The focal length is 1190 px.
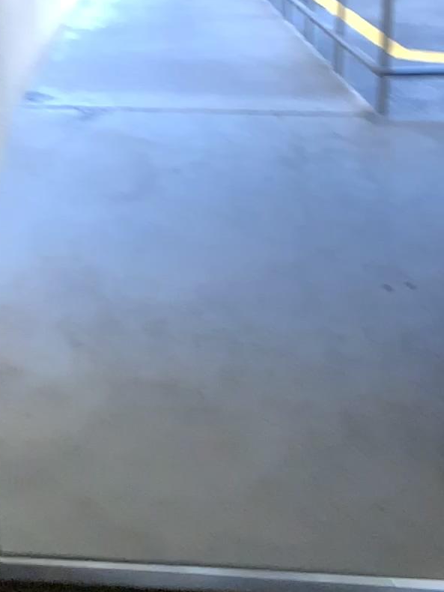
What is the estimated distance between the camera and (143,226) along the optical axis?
10.9ft

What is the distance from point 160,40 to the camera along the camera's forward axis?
12.4 feet

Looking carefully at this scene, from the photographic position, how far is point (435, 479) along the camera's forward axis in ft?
7.80

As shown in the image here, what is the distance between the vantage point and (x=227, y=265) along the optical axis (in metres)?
3.12

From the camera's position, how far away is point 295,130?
3.81 metres

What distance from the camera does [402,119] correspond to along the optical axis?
12.8ft

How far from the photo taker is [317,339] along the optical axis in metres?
2.83

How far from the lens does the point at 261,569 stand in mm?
2091

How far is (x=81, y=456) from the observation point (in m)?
2.45
